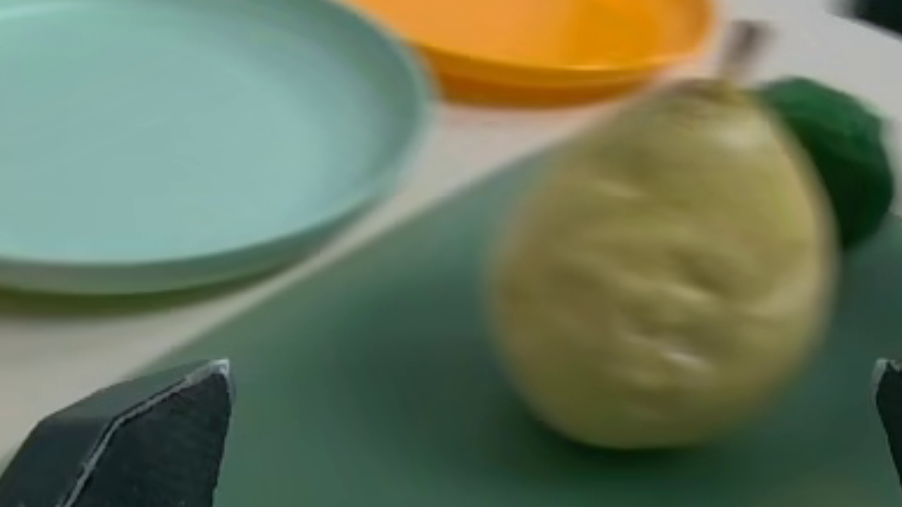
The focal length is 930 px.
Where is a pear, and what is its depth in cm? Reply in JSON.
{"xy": [664, 267], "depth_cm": 17.7}
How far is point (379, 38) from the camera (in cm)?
33.7
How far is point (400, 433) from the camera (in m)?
0.218
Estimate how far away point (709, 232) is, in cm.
17.6
